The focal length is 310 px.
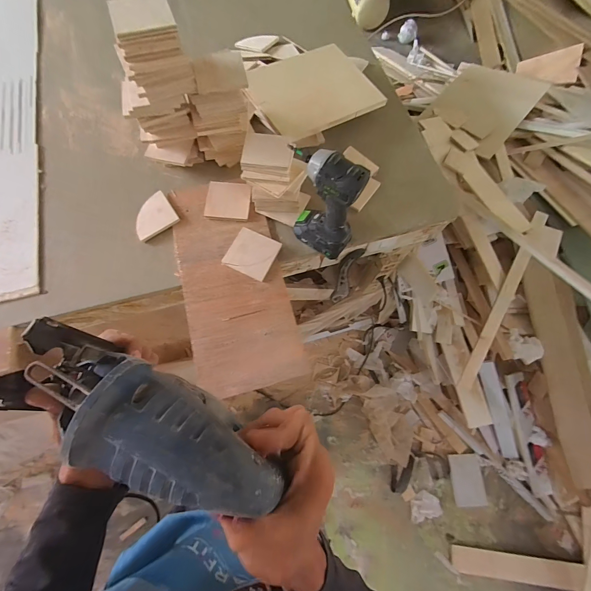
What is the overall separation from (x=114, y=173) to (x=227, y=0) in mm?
804

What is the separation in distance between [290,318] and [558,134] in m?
1.347

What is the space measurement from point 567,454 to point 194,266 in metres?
1.419

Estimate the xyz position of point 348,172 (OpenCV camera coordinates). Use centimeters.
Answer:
(8.5, -19.9, 50.3)

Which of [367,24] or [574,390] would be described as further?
[367,24]

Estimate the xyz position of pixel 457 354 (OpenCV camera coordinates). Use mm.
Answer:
(626, 226, 1223)

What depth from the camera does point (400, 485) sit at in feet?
4.018

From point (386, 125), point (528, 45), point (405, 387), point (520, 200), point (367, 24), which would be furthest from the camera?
point (367, 24)

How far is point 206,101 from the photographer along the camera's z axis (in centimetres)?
61.7

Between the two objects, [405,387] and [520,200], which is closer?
[520,200]

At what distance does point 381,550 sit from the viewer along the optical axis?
117.5cm

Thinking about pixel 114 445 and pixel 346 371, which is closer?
pixel 114 445

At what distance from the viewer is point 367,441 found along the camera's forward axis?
1.299 meters

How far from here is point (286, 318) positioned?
2.107ft

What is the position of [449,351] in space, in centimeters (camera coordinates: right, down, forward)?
(59.8, 21.8, 122.9)

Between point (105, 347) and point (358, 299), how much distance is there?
1028mm

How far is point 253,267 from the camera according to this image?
0.671m

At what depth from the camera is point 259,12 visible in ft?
3.558

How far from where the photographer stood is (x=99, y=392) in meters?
0.197

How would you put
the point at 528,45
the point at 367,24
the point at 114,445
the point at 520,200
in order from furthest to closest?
the point at 367,24, the point at 528,45, the point at 520,200, the point at 114,445

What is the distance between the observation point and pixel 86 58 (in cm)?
84.3

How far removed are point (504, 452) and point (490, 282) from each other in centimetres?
69.4

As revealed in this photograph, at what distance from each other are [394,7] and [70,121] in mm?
2193
